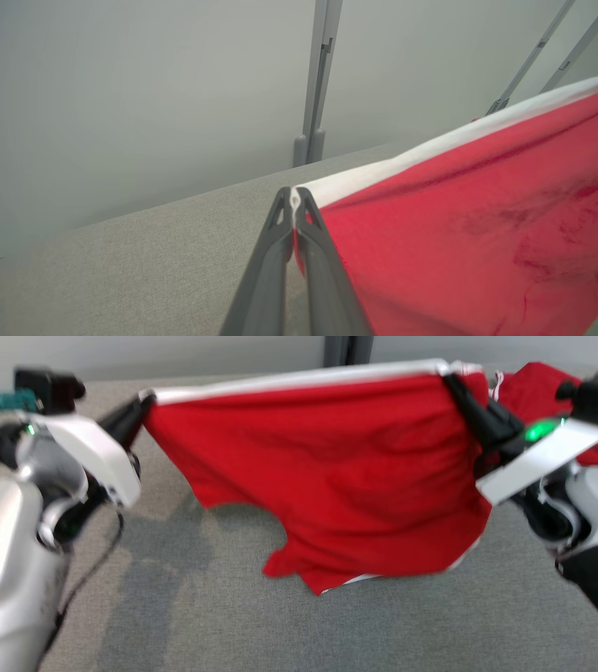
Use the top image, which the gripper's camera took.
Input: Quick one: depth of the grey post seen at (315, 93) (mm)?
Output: Estimated at 642 mm.
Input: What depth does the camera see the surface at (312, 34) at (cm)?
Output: Close to 52 cm.
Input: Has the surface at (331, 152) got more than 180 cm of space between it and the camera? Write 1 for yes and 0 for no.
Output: 0
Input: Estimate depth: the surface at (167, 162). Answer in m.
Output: 0.56 m or so.
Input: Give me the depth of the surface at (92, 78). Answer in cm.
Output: 38 cm.
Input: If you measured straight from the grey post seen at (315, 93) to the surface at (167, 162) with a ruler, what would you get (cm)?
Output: The distance is about 42 cm.
